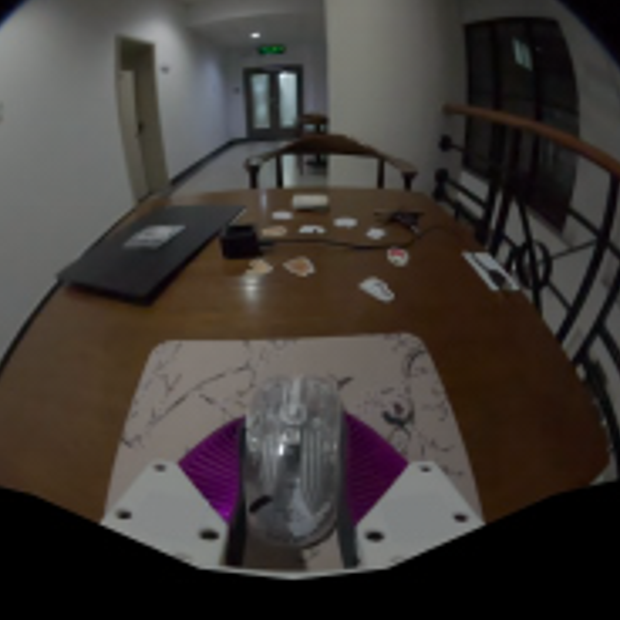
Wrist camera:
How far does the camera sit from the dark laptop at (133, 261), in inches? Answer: 14.8in
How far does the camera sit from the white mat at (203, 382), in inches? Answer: 9.2in
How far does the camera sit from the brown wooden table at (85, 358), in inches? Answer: 9.7in
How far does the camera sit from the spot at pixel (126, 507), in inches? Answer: 2.9in
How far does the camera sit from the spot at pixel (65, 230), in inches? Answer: 62.0in
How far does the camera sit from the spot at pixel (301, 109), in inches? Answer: 220.7in
